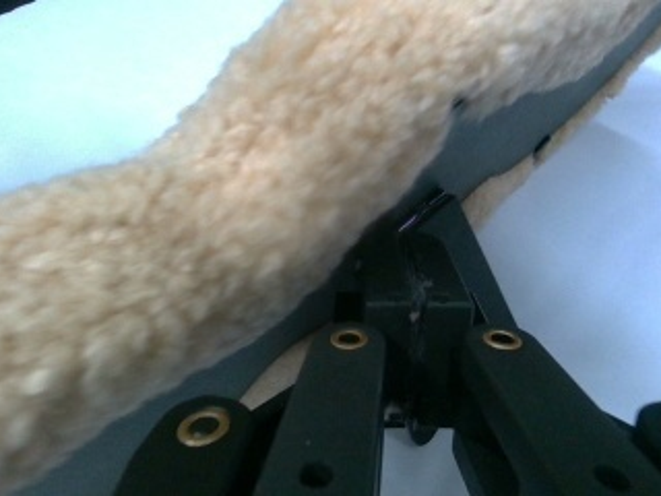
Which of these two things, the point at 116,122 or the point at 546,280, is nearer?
the point at 546,280

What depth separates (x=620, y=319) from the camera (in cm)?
14.9

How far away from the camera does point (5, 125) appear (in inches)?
10.70

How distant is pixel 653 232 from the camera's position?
165 millimetres

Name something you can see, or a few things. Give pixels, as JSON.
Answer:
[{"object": "grey underside", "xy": [494, 141]}]

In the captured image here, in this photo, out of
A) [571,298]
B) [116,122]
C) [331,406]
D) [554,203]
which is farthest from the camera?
[116,122]

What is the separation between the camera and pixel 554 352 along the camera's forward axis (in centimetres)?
14.7

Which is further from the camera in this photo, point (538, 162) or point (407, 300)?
point (538, 162)

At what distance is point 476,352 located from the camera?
0.068 m

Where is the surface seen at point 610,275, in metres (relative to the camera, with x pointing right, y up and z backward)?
(0.102, -0.010, -0.158)

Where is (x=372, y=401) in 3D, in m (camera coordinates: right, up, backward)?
(0.006, -0.020, -0.058)

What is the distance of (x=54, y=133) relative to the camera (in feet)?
0.853

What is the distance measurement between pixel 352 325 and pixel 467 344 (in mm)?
19

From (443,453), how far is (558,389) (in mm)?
81

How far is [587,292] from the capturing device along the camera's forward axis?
0.157 meters

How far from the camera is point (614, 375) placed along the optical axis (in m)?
0.140

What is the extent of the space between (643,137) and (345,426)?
0.675ft
